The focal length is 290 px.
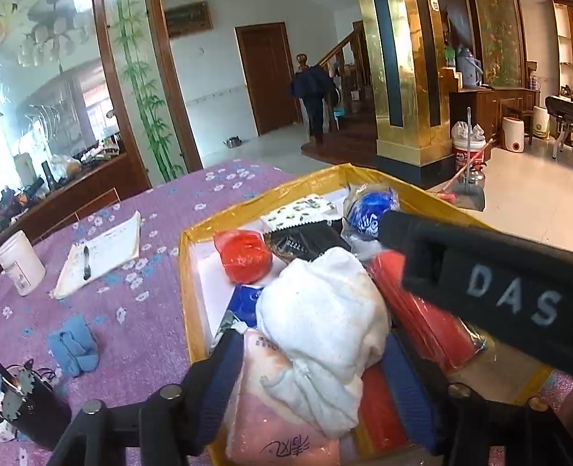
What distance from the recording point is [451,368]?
11.9 cm

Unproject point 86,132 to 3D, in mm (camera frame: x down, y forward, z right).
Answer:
(-1639, 3547, -3184)

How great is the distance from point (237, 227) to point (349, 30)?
19.086 feet

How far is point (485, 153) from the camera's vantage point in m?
2.192

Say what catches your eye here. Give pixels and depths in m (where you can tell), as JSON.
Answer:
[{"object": "white jar", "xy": [20, 262]}, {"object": "blue-white bag", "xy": [370, 215], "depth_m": 0.222}, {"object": "white cloth", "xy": [325, 317], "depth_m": 0.128}, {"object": "red bag", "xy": [242, 256], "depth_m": 0.261}, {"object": "black packet", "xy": [302, 240], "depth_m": 0.229}, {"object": "blue cloth", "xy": [75, 347], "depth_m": 0.205}]

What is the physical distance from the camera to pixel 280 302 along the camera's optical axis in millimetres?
133

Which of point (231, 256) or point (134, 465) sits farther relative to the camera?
point (231, 256)

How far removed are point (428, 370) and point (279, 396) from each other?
7.4 cm

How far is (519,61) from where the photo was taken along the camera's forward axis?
261.9 centimetres

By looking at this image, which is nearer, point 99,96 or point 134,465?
point 134,465

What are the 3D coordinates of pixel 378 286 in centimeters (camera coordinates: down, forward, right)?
(3.1, 16.2, 5.4)

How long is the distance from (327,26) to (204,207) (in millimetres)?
5835

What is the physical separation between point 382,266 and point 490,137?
3.115 m

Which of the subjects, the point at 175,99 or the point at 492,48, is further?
the point at 492,48

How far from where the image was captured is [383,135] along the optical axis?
2.087m

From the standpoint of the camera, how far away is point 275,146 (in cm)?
398.5

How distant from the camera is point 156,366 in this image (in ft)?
0.690

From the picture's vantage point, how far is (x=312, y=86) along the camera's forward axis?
2773 millimetres
